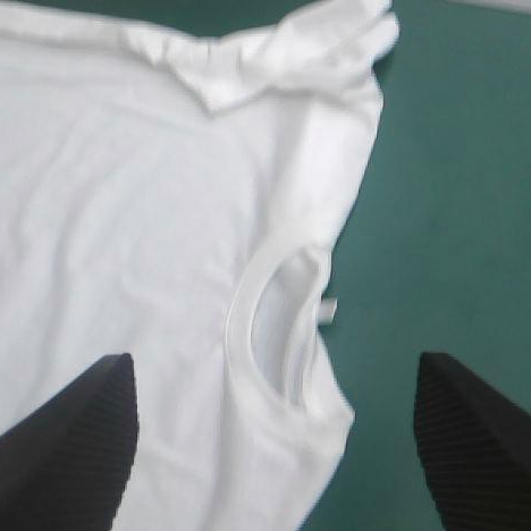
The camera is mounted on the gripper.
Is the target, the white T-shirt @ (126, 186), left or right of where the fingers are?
Left.
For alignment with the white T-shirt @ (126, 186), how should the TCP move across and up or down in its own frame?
4.6 inches left, 1.8 inches down.
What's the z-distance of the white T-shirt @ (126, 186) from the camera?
18.3 inches.
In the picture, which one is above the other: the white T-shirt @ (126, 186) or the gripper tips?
The white T-shirt @ (126, 186).
